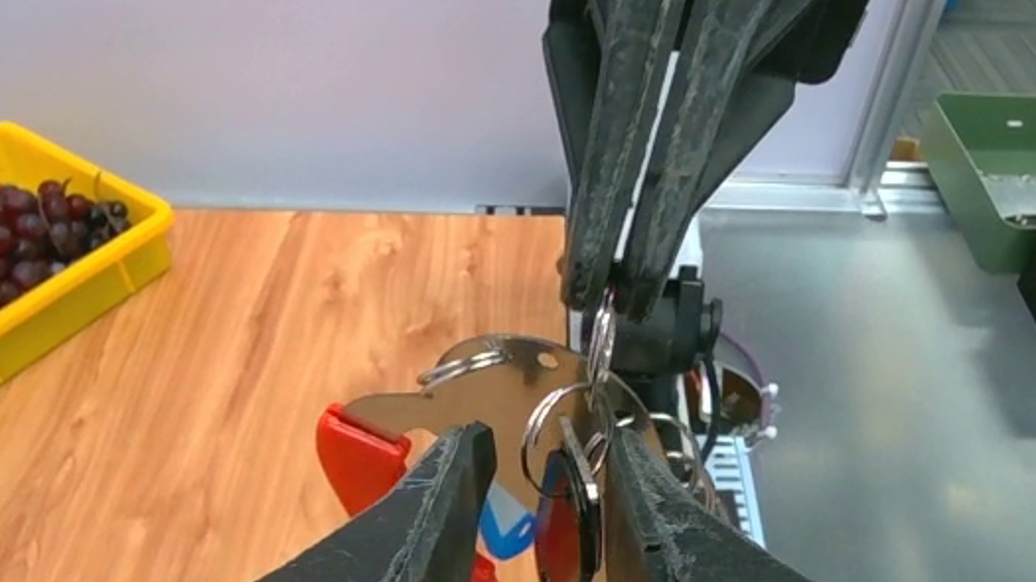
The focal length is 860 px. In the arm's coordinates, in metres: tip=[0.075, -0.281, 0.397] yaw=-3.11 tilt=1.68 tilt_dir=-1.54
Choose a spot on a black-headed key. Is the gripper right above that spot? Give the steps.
Black-headed key: at (565, 545)
Going straight down, the gripper lands: below the image
Offset right in the image ≈ 0.006 m
Offset up in the image ≈ -0.007 m (measured parallel to the ground, though from here the point appears above the landing spot)
Image right, in the arm's axes = (cos(yaw), sin(yaw)) = (cos(-3.11), sin(-3.11)) = (-1.000, -0.032)
Image up, in the arm's axes = (-sin(yaw), cos(yaw)) = (0.032, -1.000)
Move = offset right · image right + offset up · image up = 0.006 · (-1.000, -0.032) + (-0.007) · (0.032, -1.000) = (-0.006, 0.007) m
New position = tip + move = (0.075, -0.281) + (-0.006, 0.007) = (0.069, -0.274) m
Length of the move = √((-0.006)² + 0.007²) = 0.009 m
Lined up (within 0.02 m)? 0.009 < 0.02, so yes
